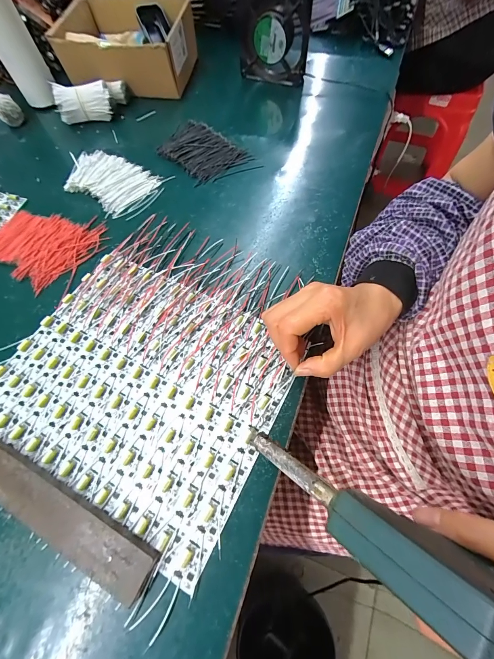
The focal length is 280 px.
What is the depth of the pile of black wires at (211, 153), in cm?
46.5
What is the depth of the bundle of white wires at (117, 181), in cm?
44.7
